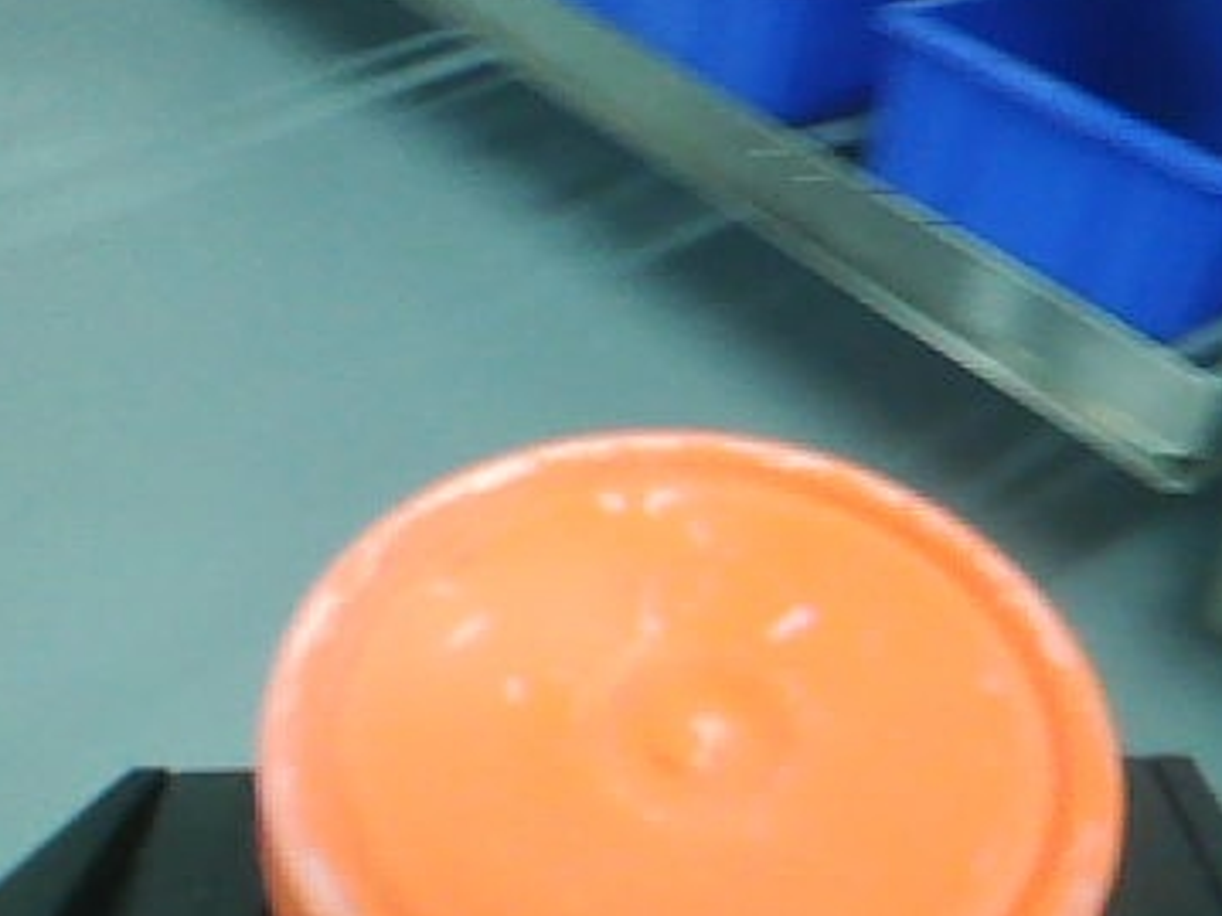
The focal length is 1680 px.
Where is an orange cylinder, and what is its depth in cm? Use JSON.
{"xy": [689, 740], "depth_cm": 10.2}
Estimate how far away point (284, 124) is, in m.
2.16
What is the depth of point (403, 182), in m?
2.07
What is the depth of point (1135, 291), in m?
1.35
